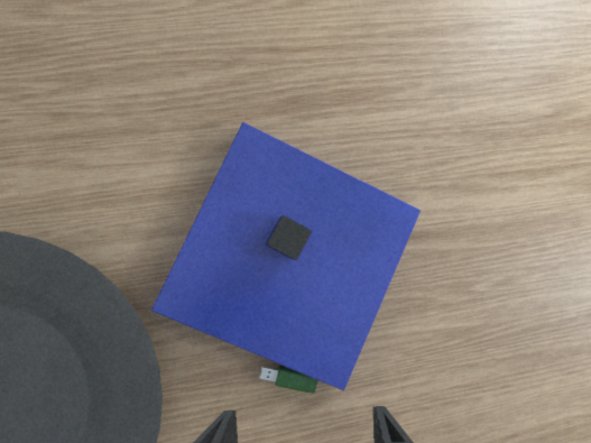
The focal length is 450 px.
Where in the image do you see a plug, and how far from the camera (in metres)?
(288,378), 0.319 metres

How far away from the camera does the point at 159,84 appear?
0.332 m

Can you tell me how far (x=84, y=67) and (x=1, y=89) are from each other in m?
0.055

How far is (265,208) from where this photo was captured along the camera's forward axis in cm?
31.5

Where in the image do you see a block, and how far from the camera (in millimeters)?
[288, 238], 294 millimeters

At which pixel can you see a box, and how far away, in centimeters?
(275, 289), 31.3 centimeters

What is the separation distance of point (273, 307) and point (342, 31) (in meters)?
0.218

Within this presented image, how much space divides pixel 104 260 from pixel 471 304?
27.9 centimetres

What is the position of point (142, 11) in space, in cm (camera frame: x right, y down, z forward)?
(-11.0, -15.1, 33.3)

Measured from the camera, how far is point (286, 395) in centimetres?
33.1

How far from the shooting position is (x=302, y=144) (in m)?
0.343

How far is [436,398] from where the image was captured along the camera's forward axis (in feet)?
1.137

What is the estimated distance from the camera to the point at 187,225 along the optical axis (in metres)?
0.329

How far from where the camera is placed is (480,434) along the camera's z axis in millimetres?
350

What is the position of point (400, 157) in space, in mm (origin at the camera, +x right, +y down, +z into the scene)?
(84, -51, 353)

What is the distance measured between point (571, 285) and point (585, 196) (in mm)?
77

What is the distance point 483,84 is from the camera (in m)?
0.366

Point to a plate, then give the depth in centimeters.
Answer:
[49,375], 30.8 centimeters
